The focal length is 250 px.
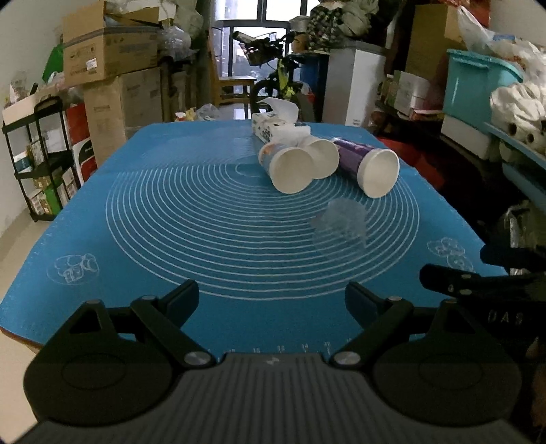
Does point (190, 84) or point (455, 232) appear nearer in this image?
point (455, 232)

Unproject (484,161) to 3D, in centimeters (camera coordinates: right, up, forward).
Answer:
(69.6, 20.6, 60.7)

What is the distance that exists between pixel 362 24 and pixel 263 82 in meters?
0.975

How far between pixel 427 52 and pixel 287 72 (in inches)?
27.56

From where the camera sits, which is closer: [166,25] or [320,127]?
[320,127]

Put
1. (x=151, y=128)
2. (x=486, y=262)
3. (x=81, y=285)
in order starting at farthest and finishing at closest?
(x=151, y=128) > (x=81, y=285) > (x=486, y=262)

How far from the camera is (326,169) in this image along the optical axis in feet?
1.322

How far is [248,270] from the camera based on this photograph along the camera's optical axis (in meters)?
0.247

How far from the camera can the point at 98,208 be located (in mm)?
311

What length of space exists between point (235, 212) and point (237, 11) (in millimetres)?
3262

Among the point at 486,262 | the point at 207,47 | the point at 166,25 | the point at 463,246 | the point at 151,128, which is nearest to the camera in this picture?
the point at 486,262

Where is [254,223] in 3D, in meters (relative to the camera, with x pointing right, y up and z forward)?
(-0.023, 0.000, 0.307)

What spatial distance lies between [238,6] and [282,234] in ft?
10.923

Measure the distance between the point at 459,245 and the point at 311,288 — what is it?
0.786 feet

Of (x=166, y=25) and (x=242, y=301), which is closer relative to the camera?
(x=242, y=301)

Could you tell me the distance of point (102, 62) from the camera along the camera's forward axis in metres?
0.667

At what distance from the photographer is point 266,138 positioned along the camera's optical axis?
50.8cm

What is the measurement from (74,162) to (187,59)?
1004 mm

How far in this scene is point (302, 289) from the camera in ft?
0.758

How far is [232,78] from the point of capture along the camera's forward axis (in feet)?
6.566

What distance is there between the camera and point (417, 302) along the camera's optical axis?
21.8 cm

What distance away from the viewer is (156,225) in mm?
292

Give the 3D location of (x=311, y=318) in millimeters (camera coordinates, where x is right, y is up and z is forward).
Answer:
(32, -81, 206)
